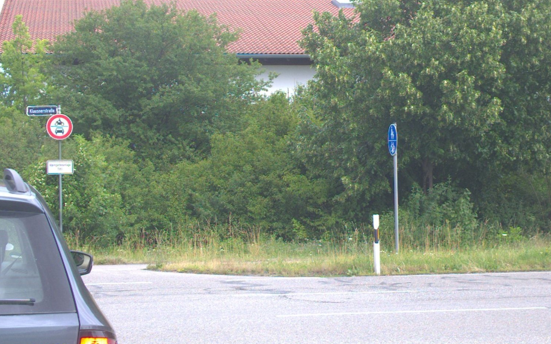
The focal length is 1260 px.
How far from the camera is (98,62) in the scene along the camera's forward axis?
38.2 metres

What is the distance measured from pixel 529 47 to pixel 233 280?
38.9 ft

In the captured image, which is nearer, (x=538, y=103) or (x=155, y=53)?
(x=538, y=103)

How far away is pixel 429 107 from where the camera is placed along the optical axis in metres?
28.7

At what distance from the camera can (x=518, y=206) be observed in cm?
3379

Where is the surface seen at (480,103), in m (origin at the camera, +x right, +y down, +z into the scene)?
(4.61, -1.53, 28.29)

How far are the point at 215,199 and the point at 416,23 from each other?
22.6 ft

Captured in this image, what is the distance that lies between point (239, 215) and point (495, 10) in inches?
333

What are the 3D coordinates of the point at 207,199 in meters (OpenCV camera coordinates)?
(-1.77, 0.71, 33.04)

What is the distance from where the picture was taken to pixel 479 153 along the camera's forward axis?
99.3 feet

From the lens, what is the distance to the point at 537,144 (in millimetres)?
30287

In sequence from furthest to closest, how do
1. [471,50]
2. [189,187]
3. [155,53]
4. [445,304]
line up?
1. [155,53]
2. [189,187]
3. [471,50]
4. [445,304]

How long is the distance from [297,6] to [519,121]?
89.8 ft

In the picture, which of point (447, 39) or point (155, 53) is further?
point (155, 53)

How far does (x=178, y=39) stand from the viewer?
35.5 m

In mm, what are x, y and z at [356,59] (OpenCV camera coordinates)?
(1873, -2582, 29017)

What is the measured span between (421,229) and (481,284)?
10.9 meters

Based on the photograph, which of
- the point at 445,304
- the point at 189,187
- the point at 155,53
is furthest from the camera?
the point at 155,53

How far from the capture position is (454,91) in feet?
95.3

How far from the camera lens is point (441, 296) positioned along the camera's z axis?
16.6m

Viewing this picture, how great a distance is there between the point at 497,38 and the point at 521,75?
146cm

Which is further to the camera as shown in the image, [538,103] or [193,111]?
[193,111]

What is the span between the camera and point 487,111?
2865cm
